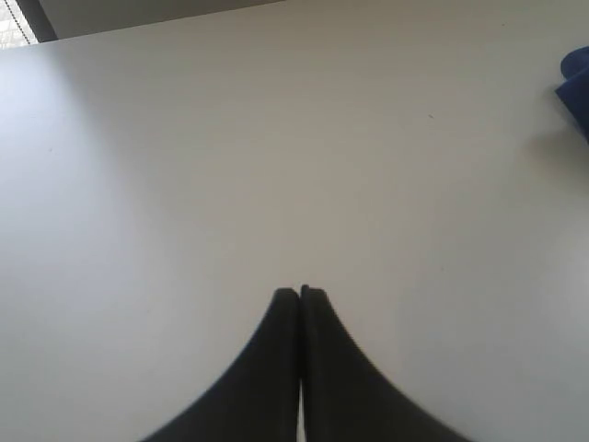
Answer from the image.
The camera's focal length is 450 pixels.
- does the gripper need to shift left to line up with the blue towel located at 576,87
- No
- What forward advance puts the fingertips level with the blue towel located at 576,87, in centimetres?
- 23.7cm
